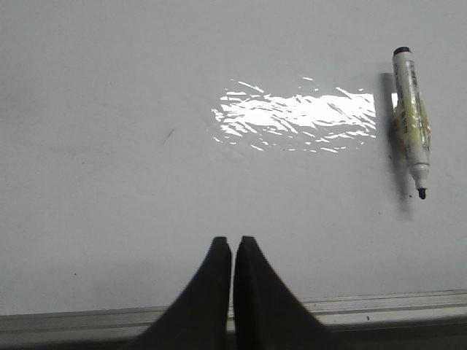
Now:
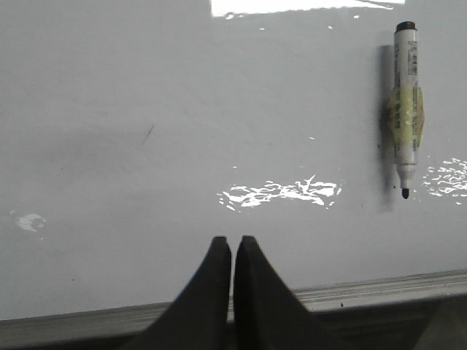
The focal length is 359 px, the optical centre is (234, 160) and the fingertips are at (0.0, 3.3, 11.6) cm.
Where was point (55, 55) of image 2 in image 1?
[90, 67]
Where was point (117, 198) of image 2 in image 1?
[132, 193]
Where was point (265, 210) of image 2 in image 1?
[279, 213]
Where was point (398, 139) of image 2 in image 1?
[408, 141]
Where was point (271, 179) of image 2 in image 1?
[285, 183]
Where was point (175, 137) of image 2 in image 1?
[193, 140]
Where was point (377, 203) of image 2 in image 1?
[395, 210]
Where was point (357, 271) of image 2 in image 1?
[382, 282]
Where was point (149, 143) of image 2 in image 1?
[169, 144]
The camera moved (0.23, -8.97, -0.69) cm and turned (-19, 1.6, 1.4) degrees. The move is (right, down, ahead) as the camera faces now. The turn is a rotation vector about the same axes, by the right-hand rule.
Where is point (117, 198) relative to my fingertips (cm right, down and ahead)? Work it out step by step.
Match in image 1: (132, 193)
Lens distortion: small
With the camera's turn undone = (132, 193) rotated by (19, -1.6, -1.4) degrees = (118, 75)
Shift in y = 75 - 198 = -123 px
Pixels from centre = 75 - 160 = -85 px
Depth = (focal length * move down - pixels from centre * move ahead) / shift = (359 * (-8.97) - (-85) * (-0.69)) / (-123) = (-3220.23 - 58.65) / (-123) = -3278.88 / (-123) = 26.7 cm
Right of the camera = (x - centre x) * depth / focal length = (117 - 234) * 26.7 / 359 = -8.7 cm
Down from the camera = (y - centre y) * depth / focal length = (198 - 160) * 26.7 / 359 = 2.8 cm
From the fingertips = (right, down, depth) - fingertips = (-8.7, 2.8, 26.7) - (0.0, 3.3, 11.6) = (-8.7, -0.5, 15.1) cm
Between the fingers? no
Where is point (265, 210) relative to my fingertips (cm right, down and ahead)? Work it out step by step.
Match in image 1: (279, 213)
Lens distortion: small
With the camera's turn undone = (279, 213) rotated by (19, -1.6, -1.4) degrees = (269, 92)
Shift in y = 92 - 210 = -118 px
Pixels from centre = 92 - 160 = -68 px
Depth = (focal length * move down - pixels from centre * move ahead) / shift = (359 * (-8.97) - (-68) * (-0.69)) / (-118) = (-3220.23 - 46.92) / (-118) = -3267.15 / (-118) = 27.7 cm
Right of the camera = (x - centre x) * depth / focal length = (265 - 234) * 27.7 / 359 = 2.4 cm
Down from the camera = (y - centre y) * depth / focal length = (210 - 160) * 27.7 / 359 = 3.9 cm
From the fingertips = (right, down, depth) - fingertips = (2.4, 3.9, 27.7) - (0.0, 3.3, 11.6) = (2.4, 0.6, 16.1) cm
Between the fingers? no
